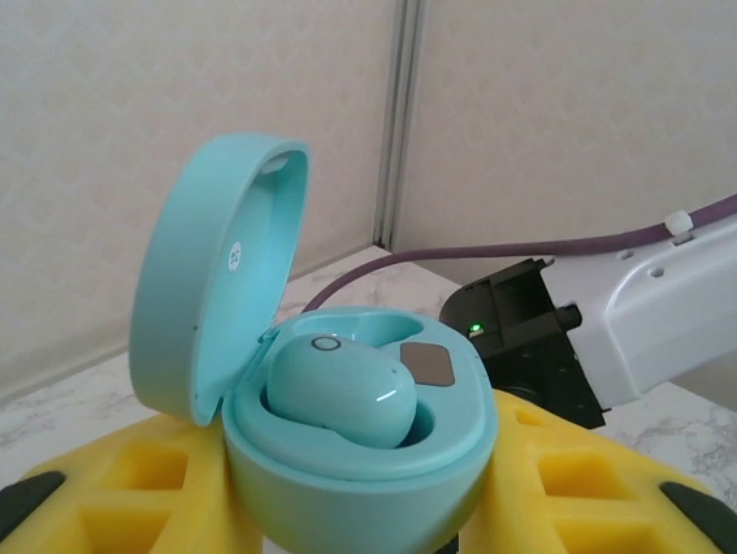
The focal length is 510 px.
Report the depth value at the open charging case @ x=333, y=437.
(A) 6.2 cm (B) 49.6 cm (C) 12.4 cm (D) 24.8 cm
(A)
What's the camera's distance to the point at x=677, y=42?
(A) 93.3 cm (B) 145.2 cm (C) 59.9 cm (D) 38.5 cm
(C)
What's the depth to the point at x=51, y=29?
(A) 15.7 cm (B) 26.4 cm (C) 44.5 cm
(C)
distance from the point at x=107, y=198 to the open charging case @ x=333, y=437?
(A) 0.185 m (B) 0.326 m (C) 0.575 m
(C)
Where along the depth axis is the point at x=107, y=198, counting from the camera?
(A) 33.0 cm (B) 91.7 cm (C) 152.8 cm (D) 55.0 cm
(D)
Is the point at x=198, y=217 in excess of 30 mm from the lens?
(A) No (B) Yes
(B)
